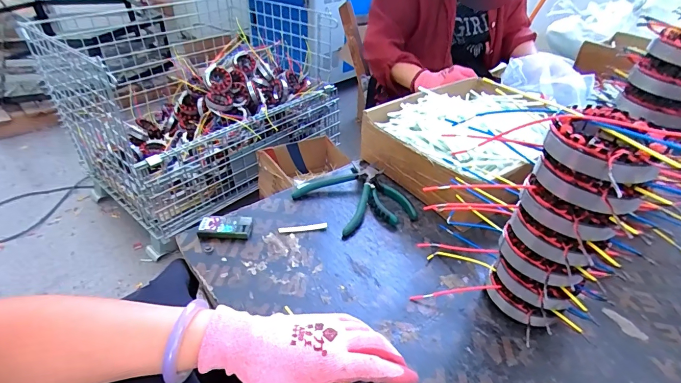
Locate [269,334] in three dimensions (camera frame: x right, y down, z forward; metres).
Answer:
(-0.060, 0.119, 0.311)

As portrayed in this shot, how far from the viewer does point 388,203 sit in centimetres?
57.5

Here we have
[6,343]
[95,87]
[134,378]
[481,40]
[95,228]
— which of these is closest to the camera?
[6,343]

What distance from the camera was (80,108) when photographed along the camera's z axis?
49.83 inches

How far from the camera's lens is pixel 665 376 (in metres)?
0.382

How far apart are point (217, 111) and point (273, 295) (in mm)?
924

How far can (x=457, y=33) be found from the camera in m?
0.965

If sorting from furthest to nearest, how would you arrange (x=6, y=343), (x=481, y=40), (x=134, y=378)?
1. (x=481, y=40)
2. (x=134, y=378)
3. (x=6, y=343)

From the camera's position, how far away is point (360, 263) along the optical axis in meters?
0.478

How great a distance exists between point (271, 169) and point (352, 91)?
1.113 m

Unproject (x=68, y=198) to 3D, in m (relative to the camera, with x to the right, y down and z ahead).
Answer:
(-1.072, 0.029, 1.468)

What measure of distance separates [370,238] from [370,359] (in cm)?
21.6

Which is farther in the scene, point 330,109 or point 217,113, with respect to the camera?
point 330,109

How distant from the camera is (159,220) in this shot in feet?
3.705

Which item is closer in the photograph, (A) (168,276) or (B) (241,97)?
(A) (168,276)

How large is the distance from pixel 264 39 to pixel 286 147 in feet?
2.138

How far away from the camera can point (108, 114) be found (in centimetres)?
109.5

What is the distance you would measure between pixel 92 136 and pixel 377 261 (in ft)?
3.930

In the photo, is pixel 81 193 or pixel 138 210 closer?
pixel 138 210

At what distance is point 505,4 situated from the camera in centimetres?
99.5

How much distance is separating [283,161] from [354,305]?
0.860m

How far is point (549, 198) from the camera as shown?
0.339m

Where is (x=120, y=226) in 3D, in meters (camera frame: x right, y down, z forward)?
(-0.790, 0.125, 1.335)
